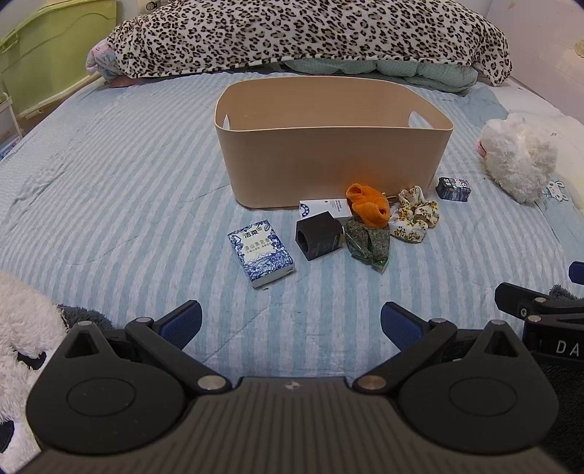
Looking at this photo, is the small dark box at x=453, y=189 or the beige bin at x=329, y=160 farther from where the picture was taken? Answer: the small dark box
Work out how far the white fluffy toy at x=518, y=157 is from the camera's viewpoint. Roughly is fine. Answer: 33 cm
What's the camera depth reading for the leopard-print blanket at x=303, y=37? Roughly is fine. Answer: 65 cm
